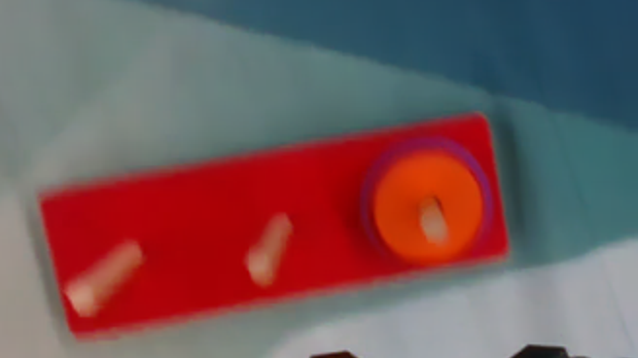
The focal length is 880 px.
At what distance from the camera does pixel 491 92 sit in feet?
1.172

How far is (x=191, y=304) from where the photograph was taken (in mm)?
370

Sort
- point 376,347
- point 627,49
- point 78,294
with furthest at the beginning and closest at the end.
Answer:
point 376,347, point 627,49, point 78,294

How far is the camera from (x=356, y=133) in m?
0.364

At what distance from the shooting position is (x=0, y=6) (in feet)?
1.198

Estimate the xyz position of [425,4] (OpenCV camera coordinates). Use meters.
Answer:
(0.043, -0.071, 0.353)

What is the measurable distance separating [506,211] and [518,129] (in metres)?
0.035

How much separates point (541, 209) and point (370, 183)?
0.076 metres

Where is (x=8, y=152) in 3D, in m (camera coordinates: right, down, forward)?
(-0.123, -0.011, 0.375)

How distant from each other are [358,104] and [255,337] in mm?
108

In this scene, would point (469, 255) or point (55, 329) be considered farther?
point (55, 329)

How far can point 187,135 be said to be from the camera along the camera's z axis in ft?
1.210

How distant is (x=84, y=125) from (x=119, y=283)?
6.5 cm

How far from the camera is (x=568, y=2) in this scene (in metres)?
0.349

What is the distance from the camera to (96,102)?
369mm

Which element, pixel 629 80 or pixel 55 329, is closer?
pixel 629 80

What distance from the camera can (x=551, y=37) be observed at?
35.2 centimetres

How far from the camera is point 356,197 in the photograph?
35.8cm

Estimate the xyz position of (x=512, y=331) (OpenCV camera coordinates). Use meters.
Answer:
(0.083, 0.066, 0.373)

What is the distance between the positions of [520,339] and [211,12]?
0.188m

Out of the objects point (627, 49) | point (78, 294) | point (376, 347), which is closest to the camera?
point (78, 294)

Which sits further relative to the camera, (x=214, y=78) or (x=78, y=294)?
(x=214, y=78)

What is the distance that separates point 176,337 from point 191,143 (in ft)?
0.270
